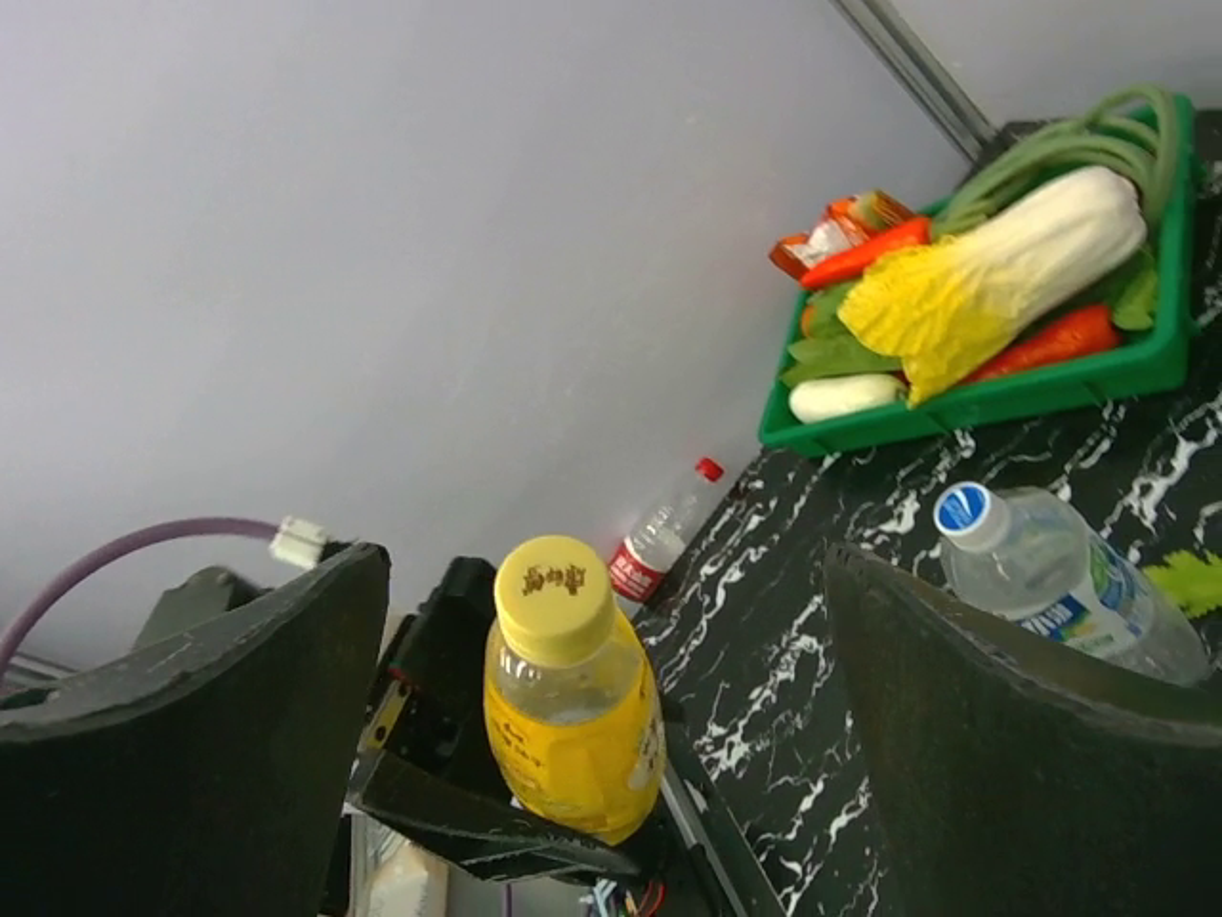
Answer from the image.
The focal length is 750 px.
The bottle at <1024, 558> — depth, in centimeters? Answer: 35.7 centimeters
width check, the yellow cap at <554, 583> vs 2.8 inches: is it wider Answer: no
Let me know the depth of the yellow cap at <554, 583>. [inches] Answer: 7.7 inches
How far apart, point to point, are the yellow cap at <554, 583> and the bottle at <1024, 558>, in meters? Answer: 0.266 meters
